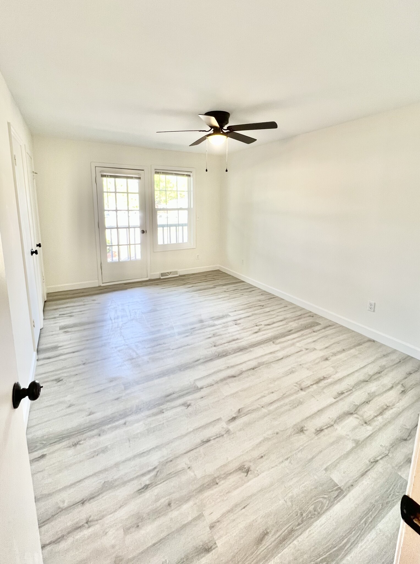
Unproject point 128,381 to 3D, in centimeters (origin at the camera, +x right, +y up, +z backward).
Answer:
(-73, -89, -248)

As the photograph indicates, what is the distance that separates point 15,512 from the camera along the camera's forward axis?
70 centimetres

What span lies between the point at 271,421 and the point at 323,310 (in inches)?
89.2

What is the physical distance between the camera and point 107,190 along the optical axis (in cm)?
489

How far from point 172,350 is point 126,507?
5.26 ft

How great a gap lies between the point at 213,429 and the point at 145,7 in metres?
2.55

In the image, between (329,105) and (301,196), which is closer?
(329,105)

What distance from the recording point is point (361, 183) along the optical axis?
3.21 meters

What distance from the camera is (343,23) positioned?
60.9 inches

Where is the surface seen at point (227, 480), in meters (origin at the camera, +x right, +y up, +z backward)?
(0.10, -1.15, -1.60)

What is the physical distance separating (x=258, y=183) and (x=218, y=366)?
3424 millimetres

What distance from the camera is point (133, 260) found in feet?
17.7

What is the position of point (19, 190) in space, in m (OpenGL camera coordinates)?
(-1.86, 0.89, -2.69)

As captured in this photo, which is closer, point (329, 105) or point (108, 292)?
point (329, 105)

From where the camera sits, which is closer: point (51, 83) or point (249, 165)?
point (51, 83)

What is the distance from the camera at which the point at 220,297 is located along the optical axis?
462 cm

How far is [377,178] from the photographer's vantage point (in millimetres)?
3039

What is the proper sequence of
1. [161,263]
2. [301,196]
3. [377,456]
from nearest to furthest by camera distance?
[377,456] < [301,196] < [161,263]

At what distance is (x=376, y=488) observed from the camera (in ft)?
5.13

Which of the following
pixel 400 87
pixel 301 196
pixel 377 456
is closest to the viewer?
pixel 377 456

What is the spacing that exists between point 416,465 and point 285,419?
1581 millimetres

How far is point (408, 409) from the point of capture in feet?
7.07

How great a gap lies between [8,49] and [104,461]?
2745mm
